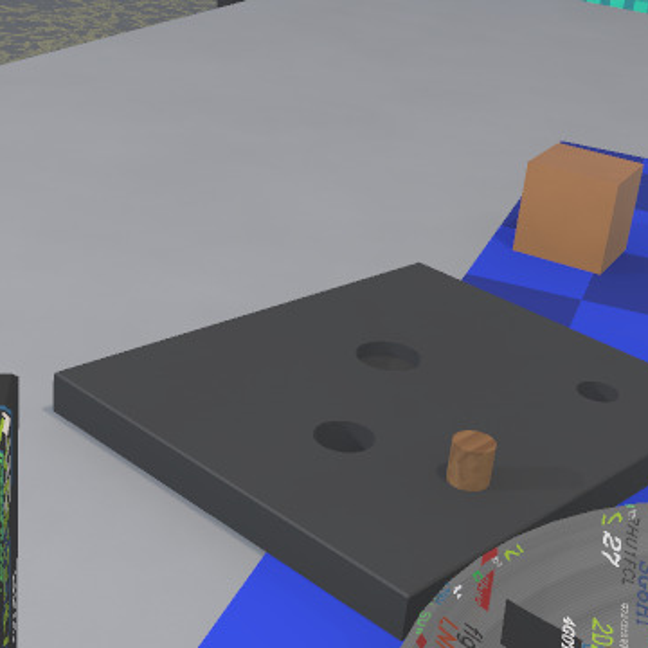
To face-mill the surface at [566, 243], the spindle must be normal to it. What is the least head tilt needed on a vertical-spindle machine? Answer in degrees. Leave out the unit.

90

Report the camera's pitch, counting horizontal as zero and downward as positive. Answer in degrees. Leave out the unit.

24

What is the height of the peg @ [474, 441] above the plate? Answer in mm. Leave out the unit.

10

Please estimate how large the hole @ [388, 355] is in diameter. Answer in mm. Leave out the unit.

19

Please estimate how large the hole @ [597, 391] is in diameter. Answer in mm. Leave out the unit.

12

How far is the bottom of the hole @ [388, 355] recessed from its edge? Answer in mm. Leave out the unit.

5

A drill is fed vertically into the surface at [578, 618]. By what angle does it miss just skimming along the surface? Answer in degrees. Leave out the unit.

66

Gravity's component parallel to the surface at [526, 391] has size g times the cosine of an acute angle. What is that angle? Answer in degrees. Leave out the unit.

90

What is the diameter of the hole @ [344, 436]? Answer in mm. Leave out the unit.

16

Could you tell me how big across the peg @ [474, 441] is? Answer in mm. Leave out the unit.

10

